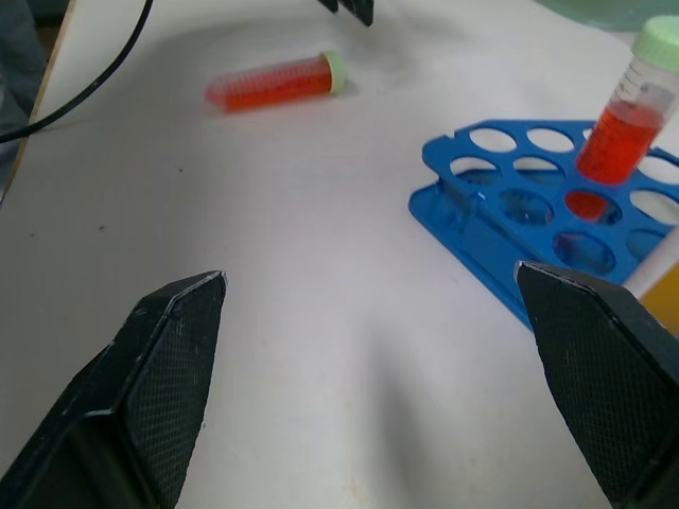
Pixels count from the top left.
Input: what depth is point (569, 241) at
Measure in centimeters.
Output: 20.6cm.
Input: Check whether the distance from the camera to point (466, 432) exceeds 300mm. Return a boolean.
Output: False
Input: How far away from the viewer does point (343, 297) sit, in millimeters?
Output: 224mm.
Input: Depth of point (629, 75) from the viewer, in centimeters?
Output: 19.0cm.
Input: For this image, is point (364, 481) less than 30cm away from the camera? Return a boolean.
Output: True
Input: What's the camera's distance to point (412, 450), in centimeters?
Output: 17.5cm.
